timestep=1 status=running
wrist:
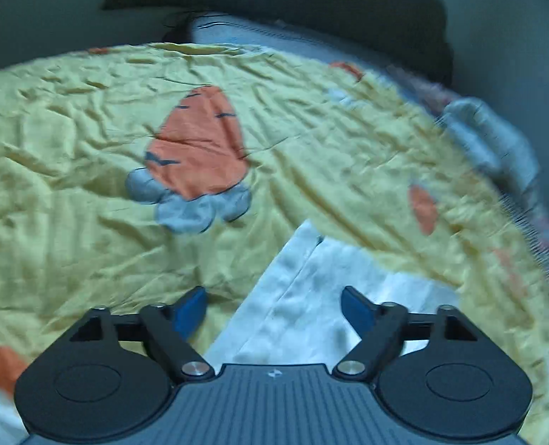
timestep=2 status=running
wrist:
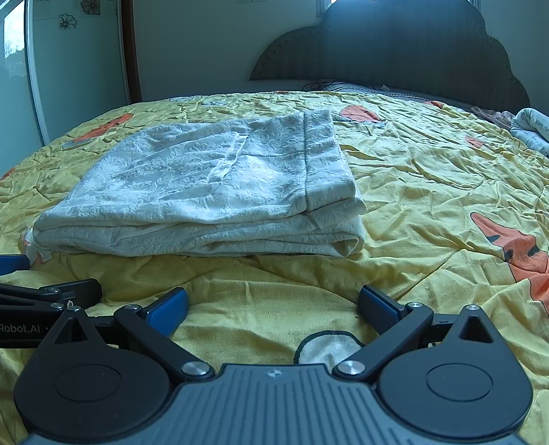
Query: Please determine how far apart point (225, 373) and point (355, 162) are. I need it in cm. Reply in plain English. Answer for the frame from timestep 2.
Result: From point (225, 373) to point (355, 162) it is 28.5 centimeters.
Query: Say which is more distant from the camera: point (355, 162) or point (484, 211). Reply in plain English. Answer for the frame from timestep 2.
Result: Seen from the camera, of point (355, 162) and point (484, 211) the further one is point (355, 162).
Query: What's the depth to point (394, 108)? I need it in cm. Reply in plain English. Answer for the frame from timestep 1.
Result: Point (394, 108) has a depth from the camera of 42.4 centimeters.
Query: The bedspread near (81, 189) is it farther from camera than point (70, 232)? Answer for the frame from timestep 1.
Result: Yes
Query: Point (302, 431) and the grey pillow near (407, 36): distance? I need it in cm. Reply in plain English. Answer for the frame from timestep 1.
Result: The real-world distance between point (302, 431) and the grey pillow near (407, 36) is approximately 181.4 centimeters.
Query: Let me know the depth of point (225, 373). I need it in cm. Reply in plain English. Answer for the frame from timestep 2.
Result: Point (225, 373) has a depth from the camera of 5.5 centimeters.
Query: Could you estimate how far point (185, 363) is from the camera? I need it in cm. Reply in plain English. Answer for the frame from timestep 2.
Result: Relative to the camera, point (185, 363) sits at a depth of 5.9 centimeters.
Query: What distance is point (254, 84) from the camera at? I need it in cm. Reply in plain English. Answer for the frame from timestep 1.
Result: The camera sees point (254, 84) at a depth of 31.5 centimeters.
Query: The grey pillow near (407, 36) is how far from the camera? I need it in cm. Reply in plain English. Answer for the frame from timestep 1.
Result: The photo places the grey pillow near (407, 36) at a depth of 116.6 centimeters.
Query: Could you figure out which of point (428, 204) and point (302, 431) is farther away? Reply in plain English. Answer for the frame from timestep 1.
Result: Of point (428, 204) and point (302, 431), the one farther from the camera is point (428, 204).
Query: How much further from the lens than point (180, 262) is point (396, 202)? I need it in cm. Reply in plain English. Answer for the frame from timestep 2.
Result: The depth of point (396, 202) exceeds that of point (180, 262) by 5.4 centimeters.
